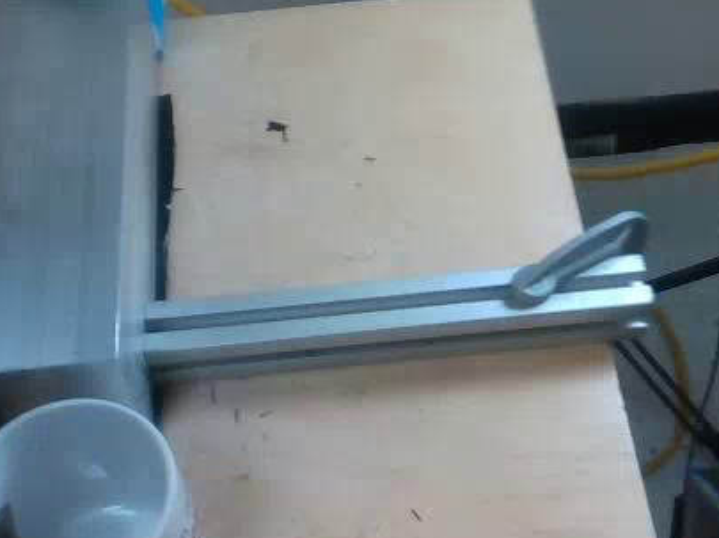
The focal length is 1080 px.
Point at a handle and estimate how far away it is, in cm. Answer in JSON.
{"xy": [618, 237], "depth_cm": 51.2}
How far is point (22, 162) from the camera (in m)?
0.519
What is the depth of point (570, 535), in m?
0.476
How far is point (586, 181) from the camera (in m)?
1.539
